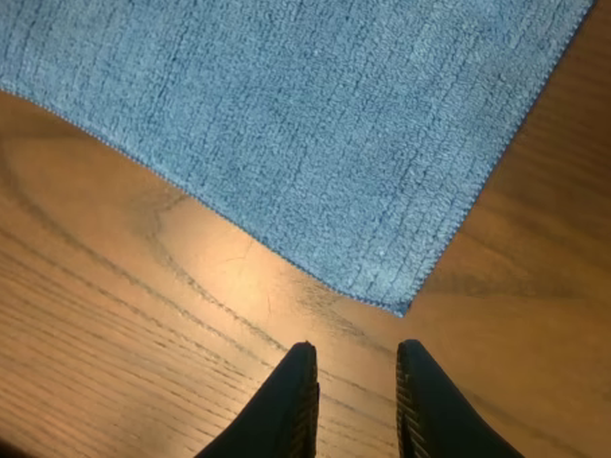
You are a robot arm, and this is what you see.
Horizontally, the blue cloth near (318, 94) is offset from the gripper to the left.
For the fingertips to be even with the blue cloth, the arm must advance 12.4 centimeters.
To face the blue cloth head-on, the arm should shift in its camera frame up.
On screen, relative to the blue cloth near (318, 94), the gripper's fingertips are lower.
